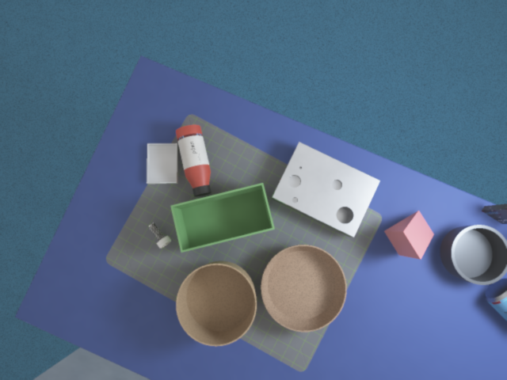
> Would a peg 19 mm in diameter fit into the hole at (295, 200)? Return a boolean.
false
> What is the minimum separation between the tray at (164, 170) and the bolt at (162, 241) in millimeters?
68 mm
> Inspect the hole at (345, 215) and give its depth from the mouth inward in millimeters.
35 mm
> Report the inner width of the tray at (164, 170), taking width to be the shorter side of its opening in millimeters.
49 mm
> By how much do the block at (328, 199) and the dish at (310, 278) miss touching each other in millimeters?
40 mm
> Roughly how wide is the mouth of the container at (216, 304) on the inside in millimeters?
118 mm
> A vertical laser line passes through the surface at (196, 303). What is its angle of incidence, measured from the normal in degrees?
0 deg
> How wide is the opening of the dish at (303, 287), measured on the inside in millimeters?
133 mm
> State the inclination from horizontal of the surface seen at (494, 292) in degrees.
90 deg
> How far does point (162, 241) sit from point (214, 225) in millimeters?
91 mm
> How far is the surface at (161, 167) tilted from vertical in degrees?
90 deg
